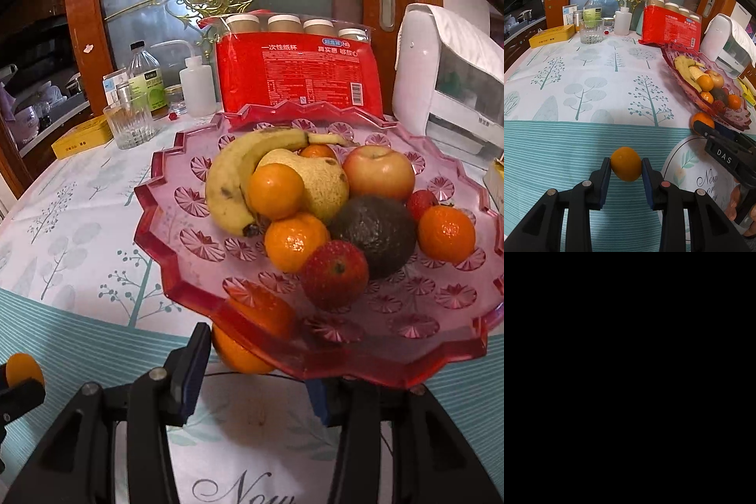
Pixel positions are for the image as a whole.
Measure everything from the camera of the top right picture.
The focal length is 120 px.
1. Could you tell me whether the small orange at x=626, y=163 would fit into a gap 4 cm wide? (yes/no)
Yes.
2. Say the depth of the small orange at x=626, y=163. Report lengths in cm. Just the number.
10.5
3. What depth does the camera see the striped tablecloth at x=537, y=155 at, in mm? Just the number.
141
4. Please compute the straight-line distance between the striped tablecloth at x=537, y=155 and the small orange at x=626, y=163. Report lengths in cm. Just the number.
13.5
